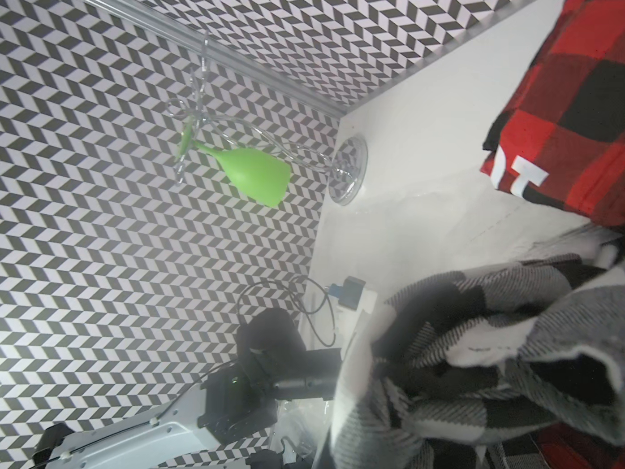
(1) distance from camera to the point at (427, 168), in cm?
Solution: It's roughly 45.5 cm from the lens.
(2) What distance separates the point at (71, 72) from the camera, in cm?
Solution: It's roughly 57.6 cm from the lens.
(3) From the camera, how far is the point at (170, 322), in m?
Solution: Approximately 0.697 m.
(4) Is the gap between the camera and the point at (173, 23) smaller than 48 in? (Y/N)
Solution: Y
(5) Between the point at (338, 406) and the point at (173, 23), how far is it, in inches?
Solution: Around 29.4 in.
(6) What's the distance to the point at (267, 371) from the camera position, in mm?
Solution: 336 mm, roughly.
